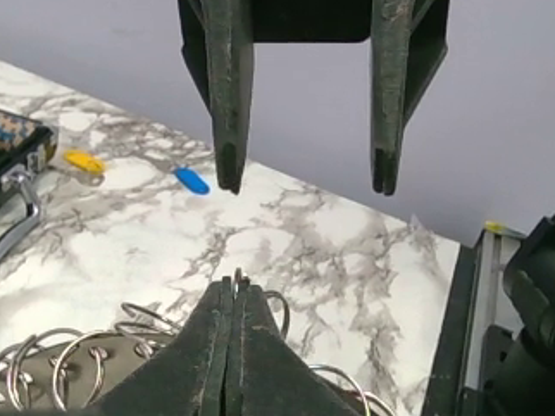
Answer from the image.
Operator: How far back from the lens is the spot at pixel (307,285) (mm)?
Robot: In this image, the depth of the spot at pixel (307,285) is roughly 579 mm.
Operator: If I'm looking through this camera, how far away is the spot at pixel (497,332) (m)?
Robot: The spot at pixel (497,332) is at a depth of 0.58 m.
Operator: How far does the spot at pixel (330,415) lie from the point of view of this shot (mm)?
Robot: Seen from the camera, the spot at pixel (330,415) lies at a depth of 77 mm.
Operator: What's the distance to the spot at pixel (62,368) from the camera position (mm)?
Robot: Relative to the camera, the spot at pixel (62,368) sits at a depth of 413 mm.
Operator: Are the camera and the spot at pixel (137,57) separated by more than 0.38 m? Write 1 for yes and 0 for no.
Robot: 1
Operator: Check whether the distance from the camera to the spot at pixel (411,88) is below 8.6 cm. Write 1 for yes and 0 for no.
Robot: 0
